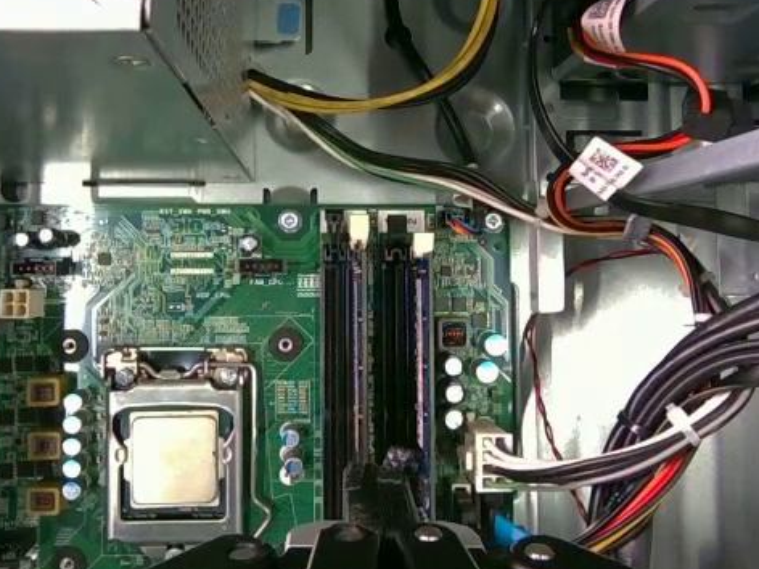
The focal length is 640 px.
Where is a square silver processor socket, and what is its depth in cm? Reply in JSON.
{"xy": [172, 470], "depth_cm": 21.5}
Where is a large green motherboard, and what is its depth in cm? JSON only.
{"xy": [20, 344], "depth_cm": 22.1}
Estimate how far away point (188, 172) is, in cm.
21.5
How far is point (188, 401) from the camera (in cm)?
21.6
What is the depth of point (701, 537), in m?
0.244
